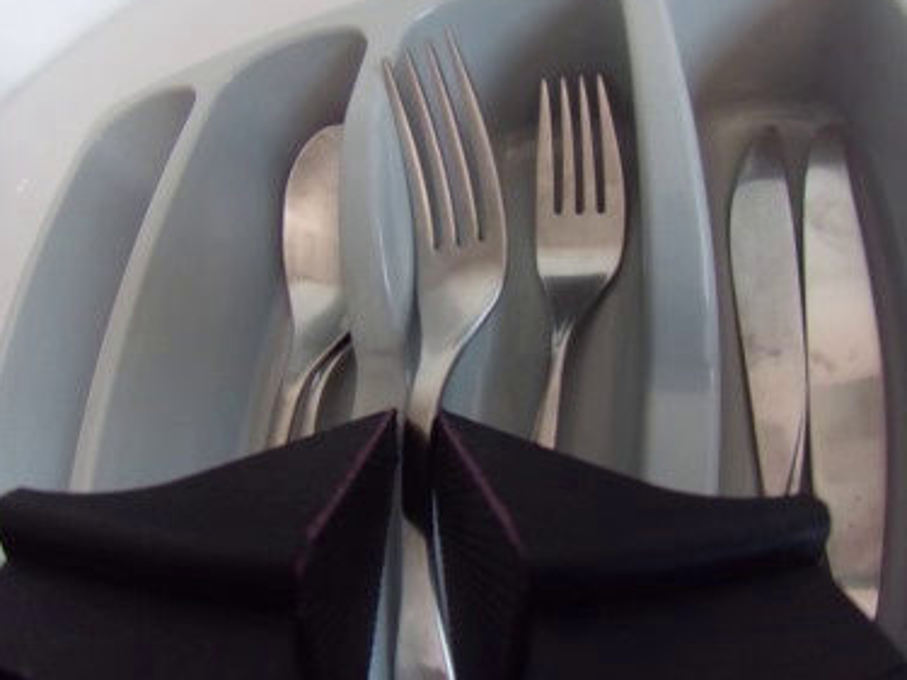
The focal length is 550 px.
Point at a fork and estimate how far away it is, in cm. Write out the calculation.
Pixel: (579, 180)
Endpoints: (537, 260), (620, 262)
Span in pixels = sqrt((620 - 537)^2 + (262 - 260)^2) = 83 px
Actual span: about 2.0 cm
Distance = focal length * actual span / span in pixels = 550 * 2.0 / 83 = 13.3 cm
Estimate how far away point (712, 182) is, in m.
0.134
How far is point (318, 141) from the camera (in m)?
0.164
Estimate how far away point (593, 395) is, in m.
0.121
